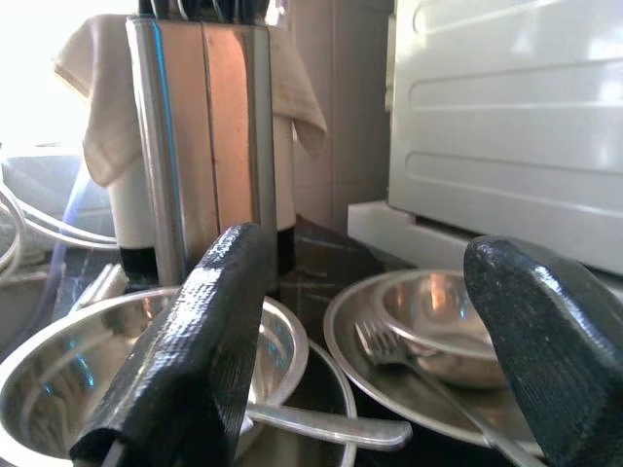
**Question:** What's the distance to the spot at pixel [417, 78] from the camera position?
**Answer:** 0.465 metres

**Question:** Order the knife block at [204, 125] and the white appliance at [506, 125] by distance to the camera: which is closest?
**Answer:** The knife block

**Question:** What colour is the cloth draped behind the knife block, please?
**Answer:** Beige

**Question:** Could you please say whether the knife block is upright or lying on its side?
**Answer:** The knife block is standing upright.

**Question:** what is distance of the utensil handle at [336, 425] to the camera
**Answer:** 0.148 metres

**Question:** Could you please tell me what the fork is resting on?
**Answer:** The fork is resting on the wide metal dish on the right.

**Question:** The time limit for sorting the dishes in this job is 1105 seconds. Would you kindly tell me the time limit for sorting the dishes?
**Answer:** The time limit for sorting the dishes is 1105 seconds.

